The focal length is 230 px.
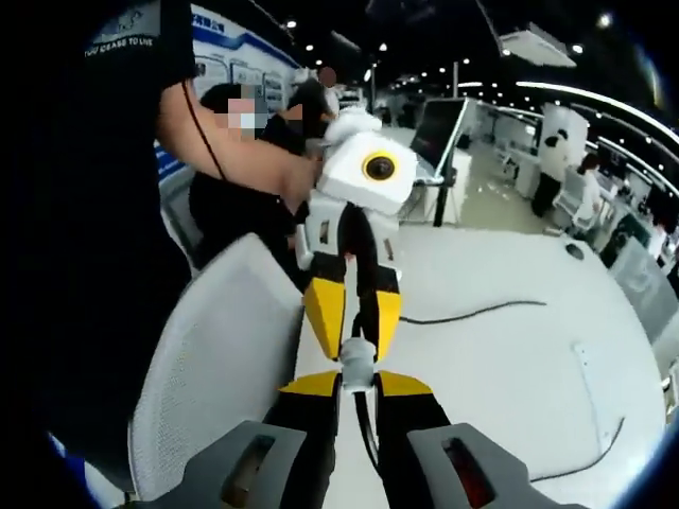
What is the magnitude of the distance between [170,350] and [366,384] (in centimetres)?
22.7

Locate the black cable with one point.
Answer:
[366, 425]

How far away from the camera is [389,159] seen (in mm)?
152

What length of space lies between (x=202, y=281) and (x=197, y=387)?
138mm

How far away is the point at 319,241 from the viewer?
157mm

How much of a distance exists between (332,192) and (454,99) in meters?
0.55

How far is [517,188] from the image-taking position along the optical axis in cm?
282.9

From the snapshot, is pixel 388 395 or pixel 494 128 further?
pixel 494 128

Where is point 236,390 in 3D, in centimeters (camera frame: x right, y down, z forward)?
(-15.7, 17.6, 24.6)

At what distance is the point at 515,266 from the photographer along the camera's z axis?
1.600 feet

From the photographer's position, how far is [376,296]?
15.4cm

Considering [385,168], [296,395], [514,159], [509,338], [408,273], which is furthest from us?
[514,159]

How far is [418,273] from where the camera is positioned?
477 millimetres

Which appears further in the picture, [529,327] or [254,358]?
[529,327]

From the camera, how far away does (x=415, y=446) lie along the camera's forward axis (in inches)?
1.76

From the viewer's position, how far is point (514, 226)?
211.1cm

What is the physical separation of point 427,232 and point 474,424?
498 millimetres

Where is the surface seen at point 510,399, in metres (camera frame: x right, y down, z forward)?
(0.260, 0.219, 0.241)
